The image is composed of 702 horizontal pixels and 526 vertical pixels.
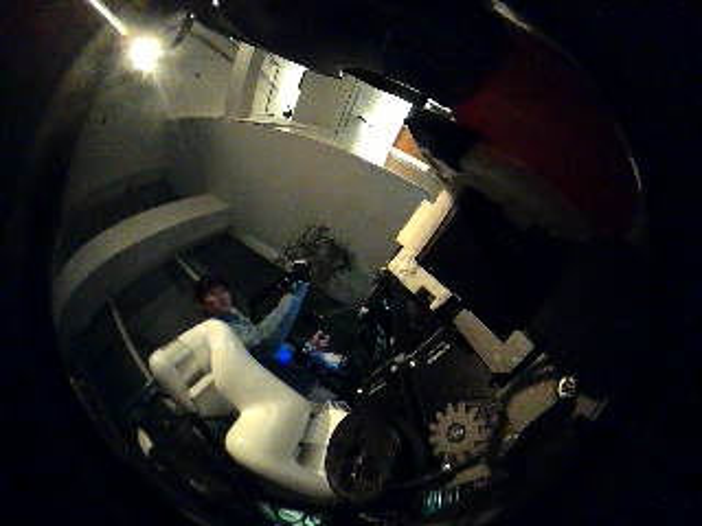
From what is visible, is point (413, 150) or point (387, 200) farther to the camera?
point (413, 150)

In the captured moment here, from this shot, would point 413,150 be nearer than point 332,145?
No

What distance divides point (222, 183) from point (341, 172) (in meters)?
2.246

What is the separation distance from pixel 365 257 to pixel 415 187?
1046mm

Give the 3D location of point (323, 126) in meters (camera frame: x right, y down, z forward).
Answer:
(-0.532, -2.633, 2.724)

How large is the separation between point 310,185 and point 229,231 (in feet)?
6.958

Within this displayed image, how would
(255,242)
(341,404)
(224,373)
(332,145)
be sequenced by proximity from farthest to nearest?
1. (255,242)
2. (332,145)
3. (341,404)
4. (224,373)

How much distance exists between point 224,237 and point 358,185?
255.6cm

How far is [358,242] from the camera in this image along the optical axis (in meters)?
2.070

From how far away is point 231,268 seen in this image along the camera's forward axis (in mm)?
2110

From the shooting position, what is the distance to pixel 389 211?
175.2cm

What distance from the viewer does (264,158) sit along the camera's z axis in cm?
184.6

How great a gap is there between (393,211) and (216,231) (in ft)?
9.777

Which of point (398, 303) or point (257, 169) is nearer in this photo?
point (398, 303)

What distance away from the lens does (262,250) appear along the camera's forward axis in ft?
8.661

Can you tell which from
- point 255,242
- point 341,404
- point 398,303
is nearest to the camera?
point 341,404

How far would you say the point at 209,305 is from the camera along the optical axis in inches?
26.47

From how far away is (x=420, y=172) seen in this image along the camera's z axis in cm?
387.6

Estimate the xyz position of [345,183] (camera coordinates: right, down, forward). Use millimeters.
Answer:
(-54, -832, 1736)

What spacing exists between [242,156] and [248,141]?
0.882ft

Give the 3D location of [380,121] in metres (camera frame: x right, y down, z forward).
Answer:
(0.756, -3.435, 3.379)

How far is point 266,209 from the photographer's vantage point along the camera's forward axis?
2259 millimetres

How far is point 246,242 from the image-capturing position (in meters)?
2.667
